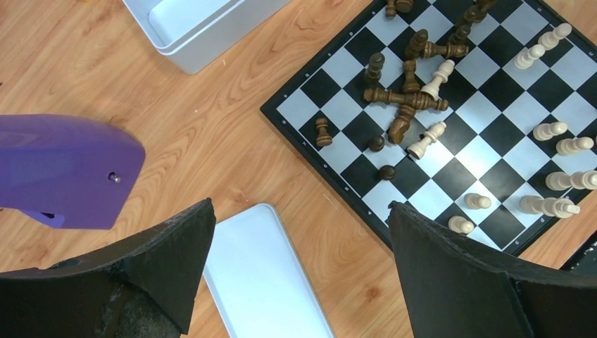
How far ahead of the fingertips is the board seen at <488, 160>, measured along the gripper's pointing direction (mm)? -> Still 115 millimetres.
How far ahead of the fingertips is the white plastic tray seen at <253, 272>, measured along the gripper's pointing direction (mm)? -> Still 41 millimetres.
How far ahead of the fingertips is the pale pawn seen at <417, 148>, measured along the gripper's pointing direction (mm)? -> Still 120 millimetres.
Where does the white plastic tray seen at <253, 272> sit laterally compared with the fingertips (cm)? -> Maybe 5.3 centimetres to the left.
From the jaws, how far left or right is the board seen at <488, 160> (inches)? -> I'd say 7.1 inches to the right.
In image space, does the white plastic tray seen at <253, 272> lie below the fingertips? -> Yes.
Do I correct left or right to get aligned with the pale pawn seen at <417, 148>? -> Right, as far as I can tell.
